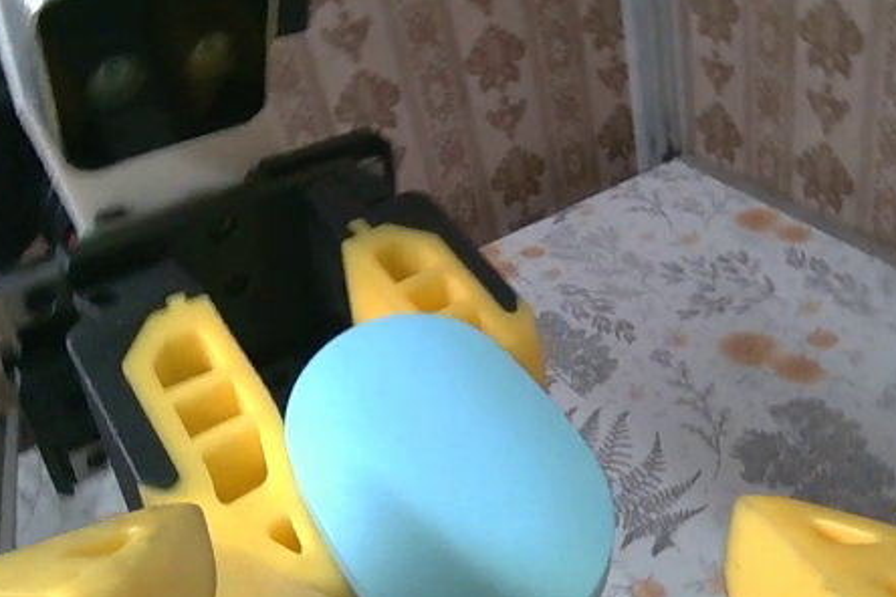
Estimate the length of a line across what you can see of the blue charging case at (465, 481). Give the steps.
Real span ≈ 4.0 cm
Endpoints: (343, 573), (559, 411)
Span in pixels = √((559 - 343)² + (573 - 411)²) = 270 px
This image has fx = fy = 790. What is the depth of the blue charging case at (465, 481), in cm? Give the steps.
Distance from the camera = focal length · real span / span in pixels = 790 · 4.0 / 270 = 11.7 cm
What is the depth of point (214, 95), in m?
0.150
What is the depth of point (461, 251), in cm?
17.1
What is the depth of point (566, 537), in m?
0.111
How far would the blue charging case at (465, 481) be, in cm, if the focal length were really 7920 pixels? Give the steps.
Distance from the camera = focal length · real span / span in pixels = 7920 · 4.0 / 270 = 117.3 cm
